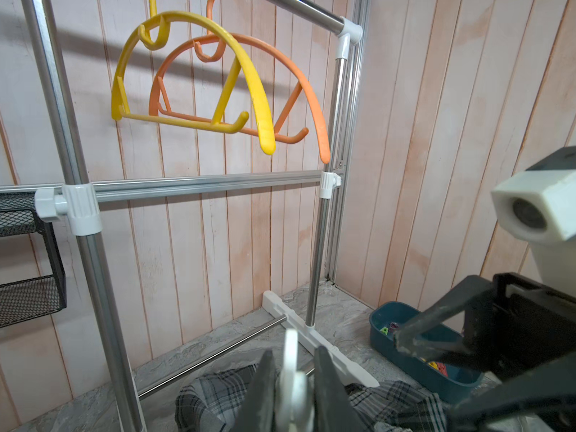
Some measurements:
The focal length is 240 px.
Which is further into the scene, the spot at pixel (x=77, y=188) or the spot at pixel (x=540, y=111)?
A: the spot at pixel (x=540, y=111)
B: the spot at pixel (x=77, y=188)
-> A: the spot at pixel (x=540, y=111)
Guess how far the spot at pixel (x=492, y=30) is from the lens.
A: 0.23 m
B: 0.34 m
C: 0.50 m
D: 0.74 m
-> C: 0.50 m
Compute the depth of the spot at pixel (x=253, y=80) in camera coordinates.
A: 0.09 m
B: 0.30 m
C: 0.53 m
D: 0.17 m
-> D: 0.17 m
Estimate how far from the lens the spot at pixel (x=32, y=323) is.
A: 0.41 m
B: 0.71 m
-> A: 0.41 m
